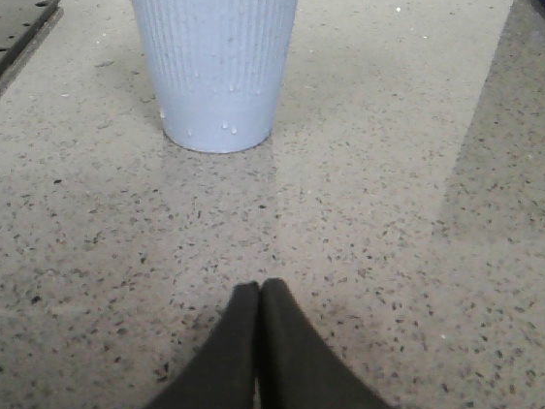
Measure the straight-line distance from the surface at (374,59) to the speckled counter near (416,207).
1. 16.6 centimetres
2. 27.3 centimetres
1
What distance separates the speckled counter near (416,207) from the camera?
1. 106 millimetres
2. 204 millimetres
2
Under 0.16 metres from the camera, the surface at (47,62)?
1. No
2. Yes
1
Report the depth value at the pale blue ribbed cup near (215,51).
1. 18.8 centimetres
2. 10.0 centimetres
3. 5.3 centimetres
1
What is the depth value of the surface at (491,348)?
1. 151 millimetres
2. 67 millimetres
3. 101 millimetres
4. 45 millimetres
1
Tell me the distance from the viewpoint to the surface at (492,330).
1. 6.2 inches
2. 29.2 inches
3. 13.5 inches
1
